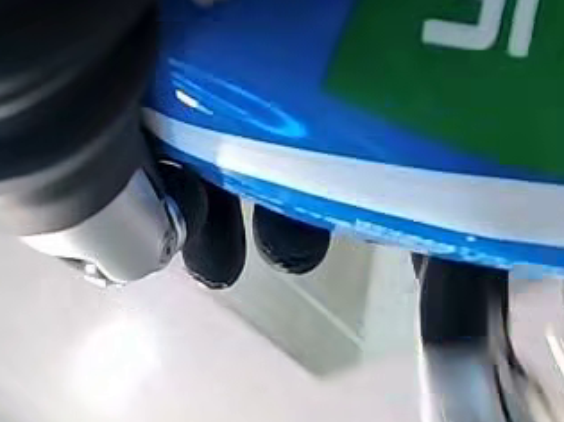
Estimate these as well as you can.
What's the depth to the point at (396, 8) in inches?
3.1in
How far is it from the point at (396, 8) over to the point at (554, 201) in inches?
1.3in
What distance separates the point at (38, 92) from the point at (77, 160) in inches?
0.5in
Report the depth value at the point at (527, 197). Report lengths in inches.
3.1in
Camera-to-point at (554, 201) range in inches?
3.1in
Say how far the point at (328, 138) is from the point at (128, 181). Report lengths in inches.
1.3in
